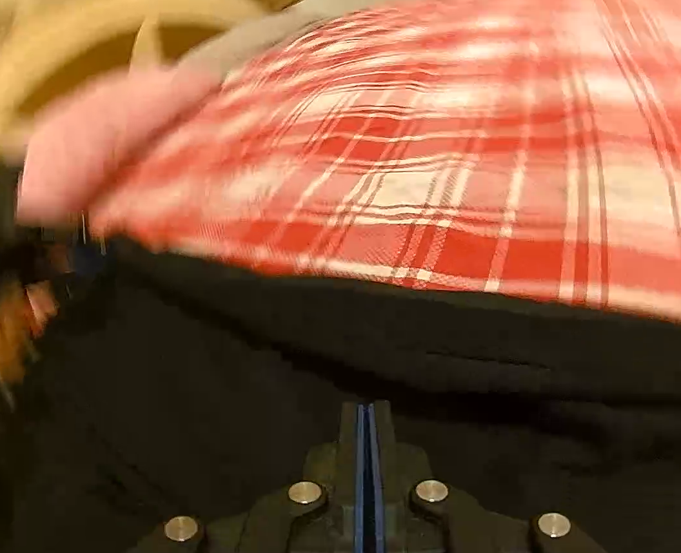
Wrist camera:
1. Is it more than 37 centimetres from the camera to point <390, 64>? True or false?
True
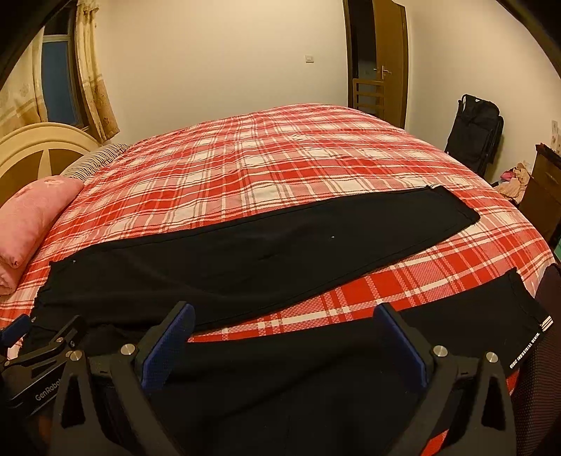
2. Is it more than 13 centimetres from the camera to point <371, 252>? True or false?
True
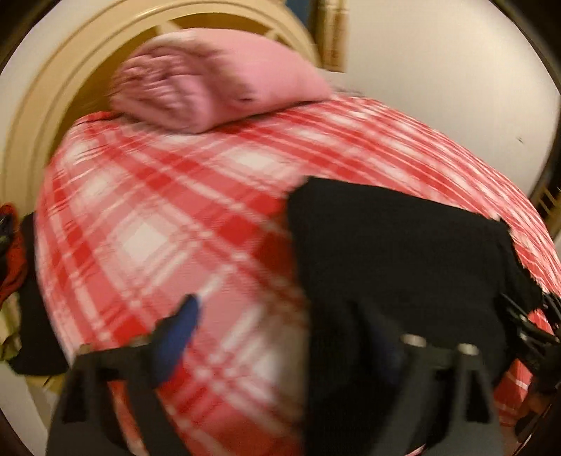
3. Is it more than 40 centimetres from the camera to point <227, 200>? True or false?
False
